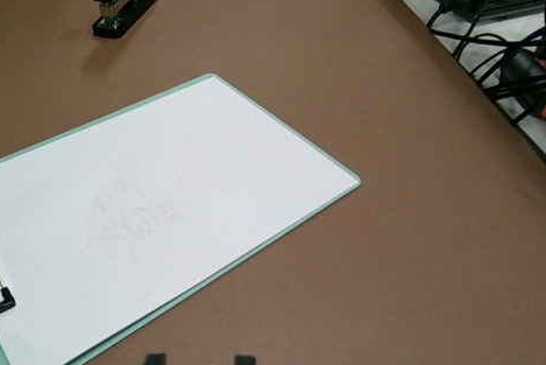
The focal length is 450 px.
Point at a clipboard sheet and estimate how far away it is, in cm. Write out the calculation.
Position in the image: (106, 222)
Endpoints: (6, 281), (311, 143)
Size in pixels = sqrt((311 - 6)**2 + (281 - 143)**2) = 335 px
Actual size ~ 27.9 cm
Distance from the camera = focal length * actual size / size in pixels = 450 * 27.9 / 335 = 37.5 cm
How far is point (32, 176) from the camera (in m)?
0.389
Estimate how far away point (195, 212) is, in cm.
36.3
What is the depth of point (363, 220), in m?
0.361
